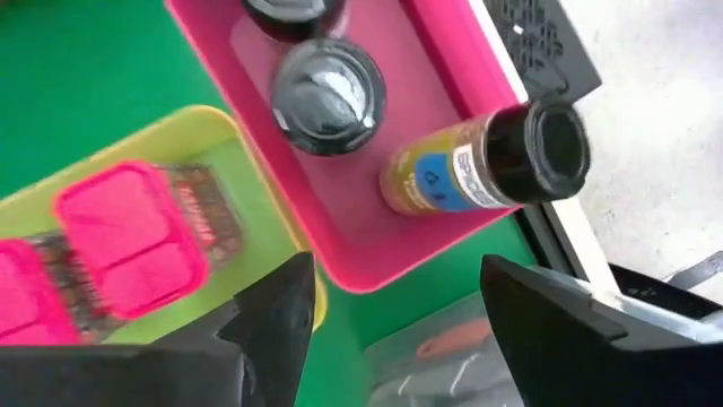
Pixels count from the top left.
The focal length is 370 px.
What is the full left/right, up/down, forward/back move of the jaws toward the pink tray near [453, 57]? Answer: 40 millimeters to the right, 62 millimeters up, 136 millimeters forward
